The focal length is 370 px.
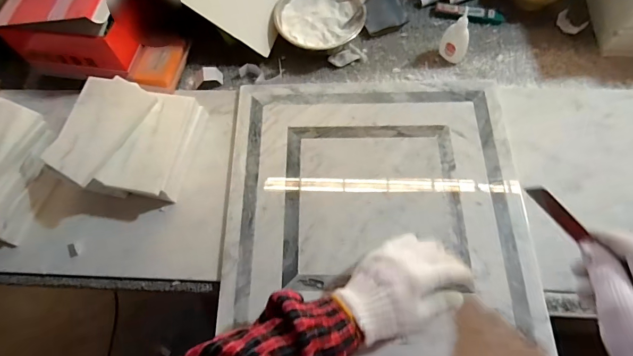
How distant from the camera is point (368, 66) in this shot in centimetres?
62.8

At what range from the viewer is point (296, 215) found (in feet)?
1.666

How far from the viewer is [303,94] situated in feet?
1.890

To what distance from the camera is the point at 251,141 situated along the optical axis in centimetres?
55.3

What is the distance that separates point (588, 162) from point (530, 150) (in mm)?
78

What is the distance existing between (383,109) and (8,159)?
0.515m

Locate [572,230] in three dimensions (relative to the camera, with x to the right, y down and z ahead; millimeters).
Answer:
(248, 51, 376)

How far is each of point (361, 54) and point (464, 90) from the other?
17.3 cm

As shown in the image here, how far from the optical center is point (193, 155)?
538mm

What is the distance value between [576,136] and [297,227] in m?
0.419

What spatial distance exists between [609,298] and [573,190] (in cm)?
22.9

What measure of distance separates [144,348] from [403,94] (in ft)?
3.615

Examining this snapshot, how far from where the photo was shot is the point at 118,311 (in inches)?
47.08

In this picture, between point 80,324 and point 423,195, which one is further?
point 80,324

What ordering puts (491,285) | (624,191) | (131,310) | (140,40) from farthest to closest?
1. (131,310)
2. (140,40)
3. (624,191)
4. (491,285)

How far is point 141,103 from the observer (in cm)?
49.1

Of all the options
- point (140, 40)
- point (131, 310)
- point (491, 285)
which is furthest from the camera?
point (131, 310)

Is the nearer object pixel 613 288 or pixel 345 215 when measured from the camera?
pixel 613 288

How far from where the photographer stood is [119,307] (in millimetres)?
1199

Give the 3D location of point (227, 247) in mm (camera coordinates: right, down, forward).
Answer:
(-120, 94, 494)

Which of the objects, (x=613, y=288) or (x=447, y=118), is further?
(x=447, y=118)

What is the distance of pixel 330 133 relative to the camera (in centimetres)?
55.6

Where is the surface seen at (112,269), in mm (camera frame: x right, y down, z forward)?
(-279, 124, 496)
